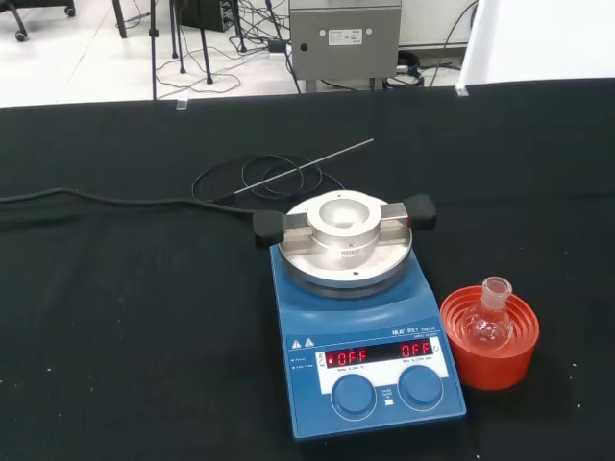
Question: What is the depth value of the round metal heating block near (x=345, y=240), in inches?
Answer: The depth of the round metal heating block near (x=345, y=240) is 22.9 in.

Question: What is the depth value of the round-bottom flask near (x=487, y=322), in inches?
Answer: The depth of the round-bottom flask near (x=487, y=322) is 22.6 in.

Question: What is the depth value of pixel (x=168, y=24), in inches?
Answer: The depth of pixel (x=168, y=24) is 125.9 in.

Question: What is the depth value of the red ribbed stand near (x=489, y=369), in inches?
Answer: The depth of the red ribbed stand near (x=489, y=369) is 22.1 in.

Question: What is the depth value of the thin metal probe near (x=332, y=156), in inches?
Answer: The depth of the thin metal probe near (x=332, y=156) is 35.4 in.

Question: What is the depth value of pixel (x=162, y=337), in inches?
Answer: The depth of pixel (x=162, y=337) is 25.0 in.

